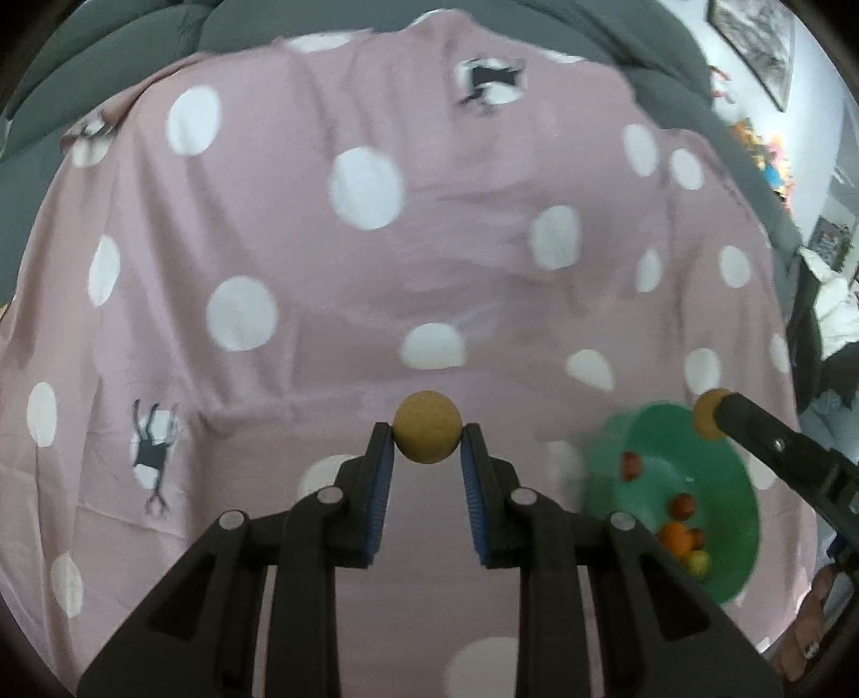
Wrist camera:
Find a small round yellow-brown fruit and give the pixel.
(428, 427)
Locate a pink dotted cloth and estimate the distance from the camera (inches).
(322, 301), 12.0 inches
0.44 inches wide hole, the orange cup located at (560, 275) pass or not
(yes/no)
I'd need a view that shows the orange cup, and this one doesn't.
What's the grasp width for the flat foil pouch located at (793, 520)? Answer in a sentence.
I can't find the flat foil pouch in this picture.
